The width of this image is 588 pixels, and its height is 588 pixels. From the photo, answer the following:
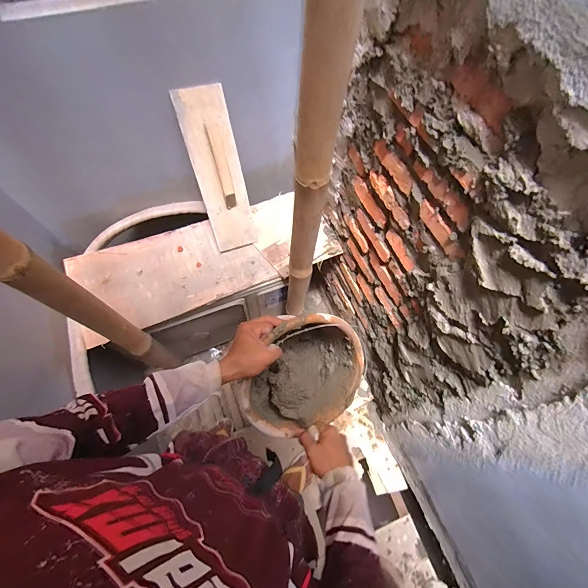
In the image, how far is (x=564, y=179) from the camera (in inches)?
14.91

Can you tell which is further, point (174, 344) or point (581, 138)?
point (174, 344)

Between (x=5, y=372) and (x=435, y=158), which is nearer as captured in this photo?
(x=435, y=158)

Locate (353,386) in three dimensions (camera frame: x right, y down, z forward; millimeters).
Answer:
(121, 189, 612)

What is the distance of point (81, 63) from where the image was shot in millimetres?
741

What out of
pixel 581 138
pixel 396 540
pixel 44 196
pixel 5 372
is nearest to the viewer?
pixel 581 138

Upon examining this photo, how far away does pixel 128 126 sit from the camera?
3.161ft

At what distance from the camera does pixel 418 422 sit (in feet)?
3.12

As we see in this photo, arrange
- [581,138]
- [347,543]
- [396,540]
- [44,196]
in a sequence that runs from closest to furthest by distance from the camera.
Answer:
[581,138] → [347,543] → [44,196] → [396,540]

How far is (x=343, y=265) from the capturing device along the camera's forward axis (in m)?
1.19

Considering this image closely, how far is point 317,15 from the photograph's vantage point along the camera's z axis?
336 millimetres

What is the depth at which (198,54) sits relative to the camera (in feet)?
2.73

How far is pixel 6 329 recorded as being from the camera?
2.344 feet

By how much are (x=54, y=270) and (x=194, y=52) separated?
2.302ft

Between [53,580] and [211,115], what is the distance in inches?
37.93

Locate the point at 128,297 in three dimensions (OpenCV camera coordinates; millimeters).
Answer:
(-560, 13, 1012)

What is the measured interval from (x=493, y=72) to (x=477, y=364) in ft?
1.69

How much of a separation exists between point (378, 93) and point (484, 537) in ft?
3.94

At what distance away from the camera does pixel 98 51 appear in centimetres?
73.1

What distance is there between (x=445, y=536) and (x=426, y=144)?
1271mm

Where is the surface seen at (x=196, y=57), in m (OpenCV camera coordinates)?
(-0.274, -0.666, 0.841)

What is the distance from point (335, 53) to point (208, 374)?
1.550ft

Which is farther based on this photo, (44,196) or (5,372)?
(44,196)
